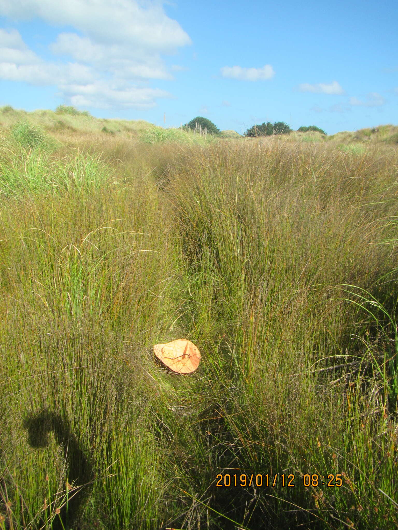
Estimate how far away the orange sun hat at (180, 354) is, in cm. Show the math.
Edges: (154, 354), (200, 354)
Actual span ≈ 28.7 cm
Span in the image = 200 - 154 = 46 px
Focal length ≈ 330 px
Distance from the camera = focal length * actual span / span in the image = 330 * 28.7 / 46 = 205.9 cm
